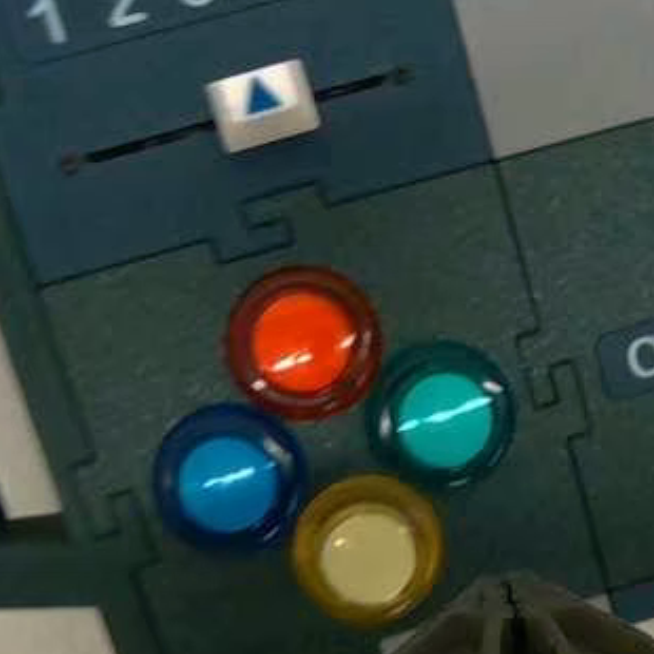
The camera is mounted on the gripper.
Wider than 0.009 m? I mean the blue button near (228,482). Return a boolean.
true
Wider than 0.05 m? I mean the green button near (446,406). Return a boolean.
false
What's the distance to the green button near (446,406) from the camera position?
19 cm
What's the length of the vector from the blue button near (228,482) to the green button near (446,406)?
5 cm
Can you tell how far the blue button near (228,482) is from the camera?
19 cm
